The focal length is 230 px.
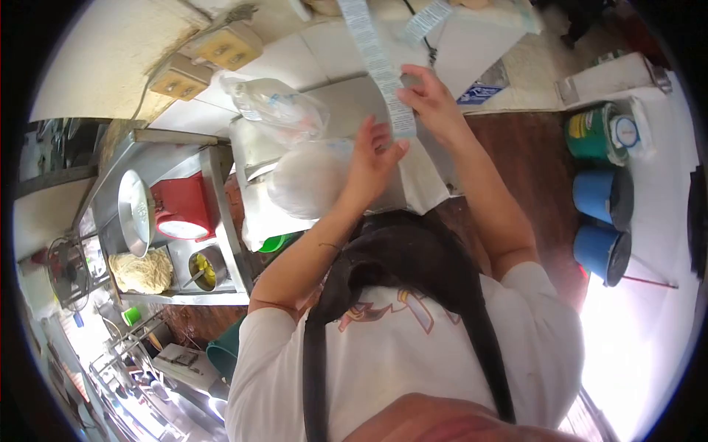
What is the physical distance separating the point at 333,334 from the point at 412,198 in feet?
1.668

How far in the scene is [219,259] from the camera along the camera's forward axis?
0.852 meters

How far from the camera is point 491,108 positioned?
1.268 meters

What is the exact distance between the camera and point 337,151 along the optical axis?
391 mm

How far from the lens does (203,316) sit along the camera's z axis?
194.9 cm

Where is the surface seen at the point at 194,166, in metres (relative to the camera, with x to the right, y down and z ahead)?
(-0.629, -0.221, 0.684)

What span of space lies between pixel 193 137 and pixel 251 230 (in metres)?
0.415

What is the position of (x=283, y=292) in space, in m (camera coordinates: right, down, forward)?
(-0.119, 0.108, 0.331)

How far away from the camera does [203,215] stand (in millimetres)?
705

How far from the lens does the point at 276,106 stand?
0.995ft

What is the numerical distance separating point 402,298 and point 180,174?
3.154ft

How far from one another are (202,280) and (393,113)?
35.48 inches

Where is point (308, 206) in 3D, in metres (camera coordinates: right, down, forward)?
(-0.073, -0.025, 0.326)

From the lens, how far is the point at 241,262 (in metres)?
0.761

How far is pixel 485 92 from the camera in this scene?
93.1cm

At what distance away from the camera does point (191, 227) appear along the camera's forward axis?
633 millimetres
